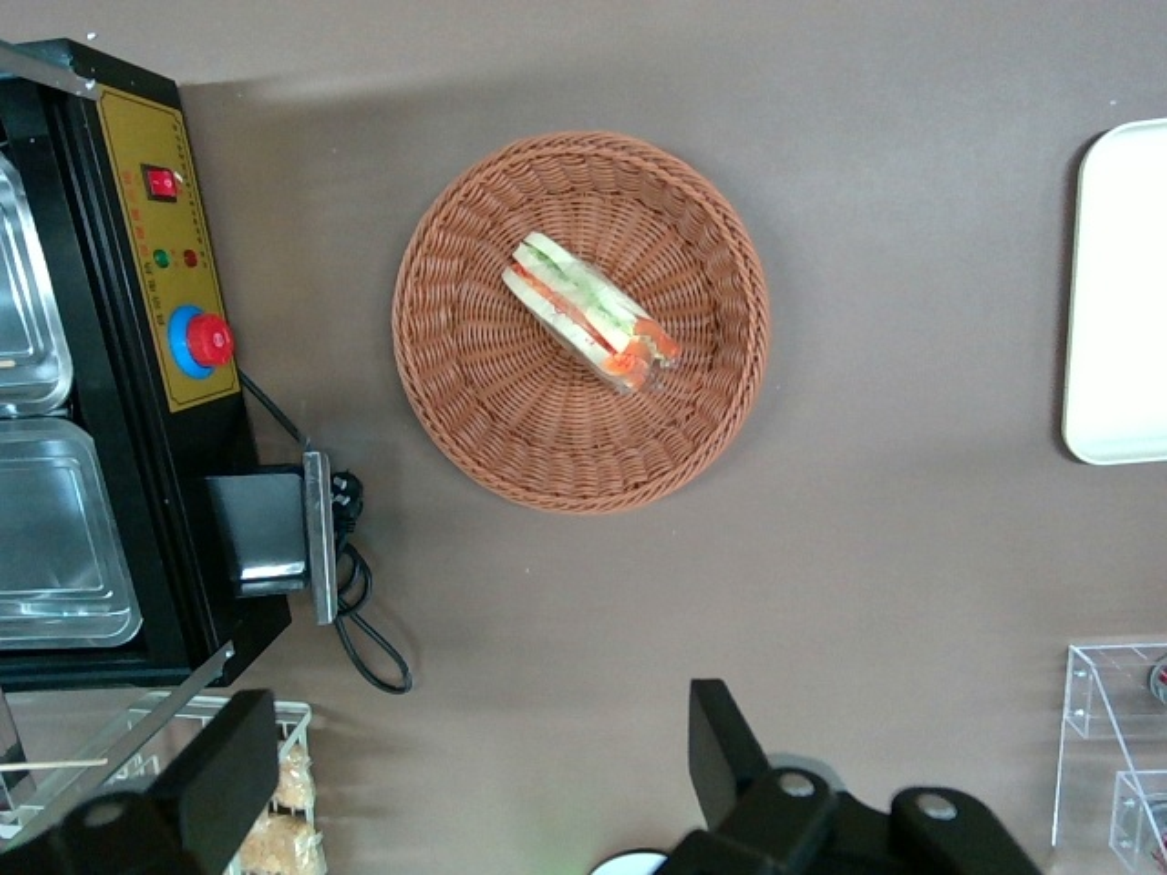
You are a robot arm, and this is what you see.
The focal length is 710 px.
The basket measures 0.29 m across.
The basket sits 0.61 m from the camera.
